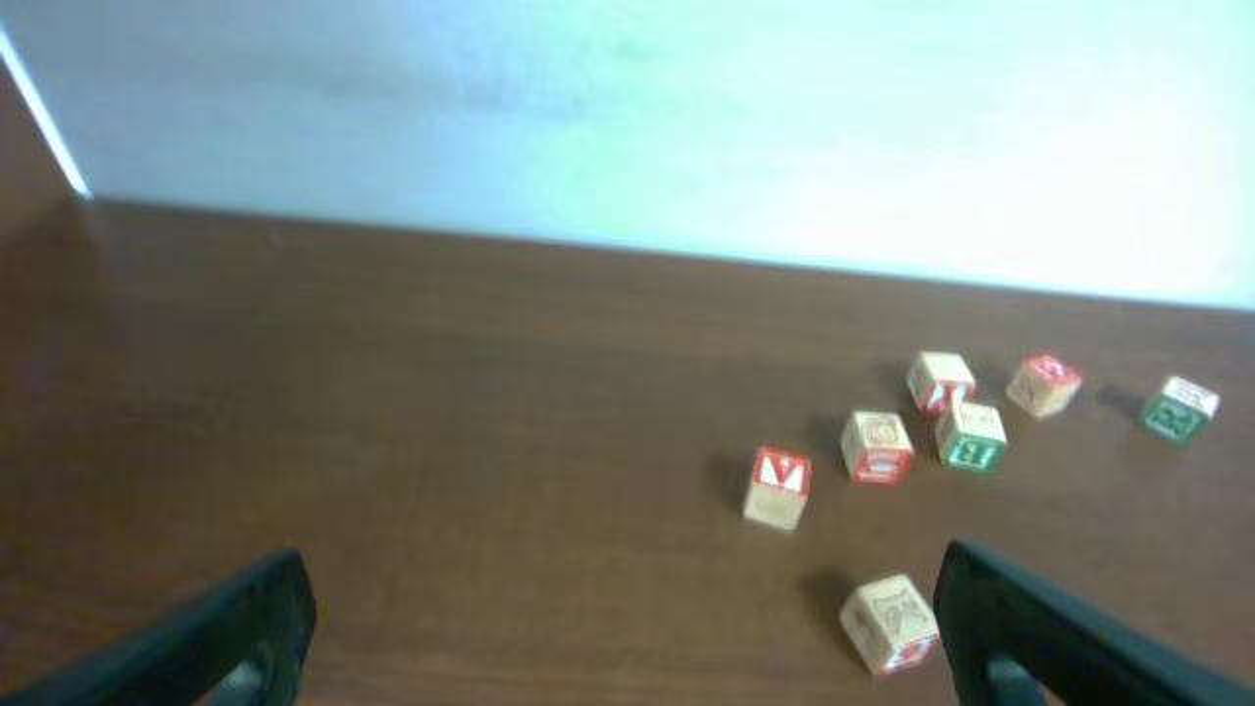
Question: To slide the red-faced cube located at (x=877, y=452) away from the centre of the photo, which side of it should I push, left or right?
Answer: Left

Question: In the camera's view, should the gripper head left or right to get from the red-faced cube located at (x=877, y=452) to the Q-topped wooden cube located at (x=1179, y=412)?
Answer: Right

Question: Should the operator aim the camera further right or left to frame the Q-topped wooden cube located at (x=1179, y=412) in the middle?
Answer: Right

